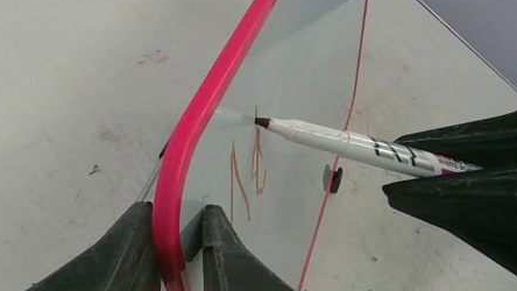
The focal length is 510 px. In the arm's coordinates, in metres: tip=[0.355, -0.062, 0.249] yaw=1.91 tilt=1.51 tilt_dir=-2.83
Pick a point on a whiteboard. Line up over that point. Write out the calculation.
Whiteboard: pixel (285, 70)
Going straight down, the gripper lands at: (177, 214)
Gap right in the picture ≈ 0.044 m
Gap up in the picture ≈ 0.077 m
Picture right, in the arm's axes = (cos(yaw), sin(yaw)) = (cos(1.91), sin(1.91)) = (-0.333, 0.943)
Picture up, in the arm's axes = (-sin(yaw), cos(yaw)) = (-0.943, -0.333)
Move = gap right · picture right + gap up · picture up = 0.044 · (-0.333, 0.943) + 0.077 · (-0.943, -0.333) = (-0.087, 0.016) m
New position = tip + move = (0.355, -0.062) + (-0.087, 0.016) = (0.268, -0.046) m
Distance to move = √((-0.087)² + 0.016²) = 0.088 m
Lined up to begin with (within 0.02 m)? 0.088 ≥ 0.02, so no
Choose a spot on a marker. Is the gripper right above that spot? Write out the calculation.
Marker: pixel (412, 162)
Going straight down, the gripper lands at: (177, 214)
Gap right in the picture ≈ 0.086 m
Gap up in the picture ≈ 0.033 m
Picture right, in the arm's axes = (cos(yaw), sin(yaw)) = (cos(1.91), sin(1.91)) = (-0.333, 0.943)
Picture up, in the arm's axes = (-sin(yaw), cos(yaw)) = (-0.943, -0.333)
Move = gap right · picture right + gap up · picture up = 0.086 · (-0.333, 0.943) + 0.033 · (-0.943, -0.333) = (-0.060, 0.070) m
New position = tip + move = (0.355, -0.062) + (-0.060, 0.070) = (0.295, 0.008) m
Distance to move = √((-0.060)² + 0.070²) = 0.092 m
Lined up (within 0.02 m)? 0.092 ≥ 0.02, so no
